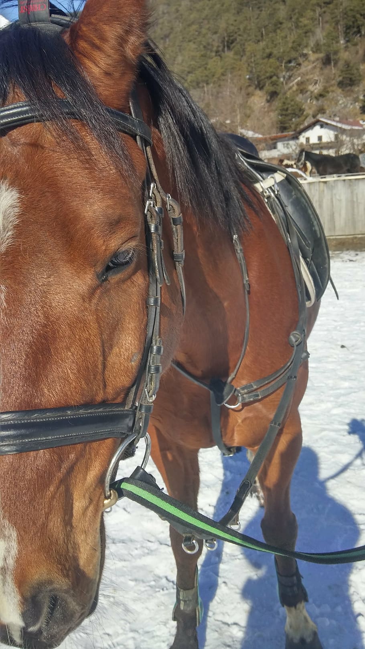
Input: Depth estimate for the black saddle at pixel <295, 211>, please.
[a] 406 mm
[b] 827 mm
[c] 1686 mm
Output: [c]
